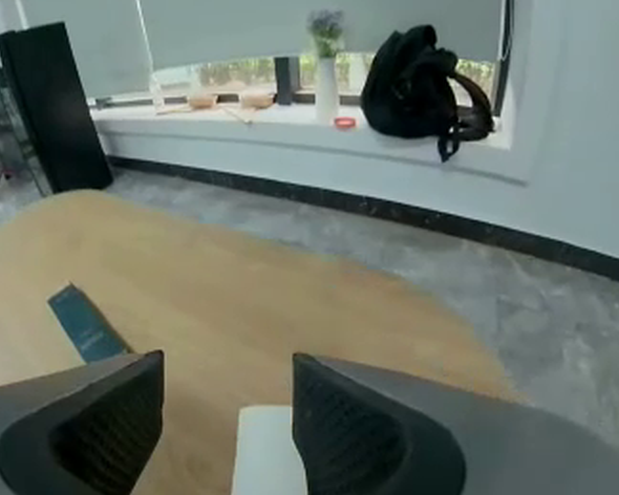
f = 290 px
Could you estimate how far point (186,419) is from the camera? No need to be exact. Its depth is about 22 cm.
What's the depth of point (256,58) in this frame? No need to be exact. Estimated at 112 cm.
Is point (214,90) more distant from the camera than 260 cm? No
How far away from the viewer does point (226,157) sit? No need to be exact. 129 cm or so.
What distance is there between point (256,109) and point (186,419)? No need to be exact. Around 128 cm.
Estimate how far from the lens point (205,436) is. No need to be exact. Close to 21 cm.
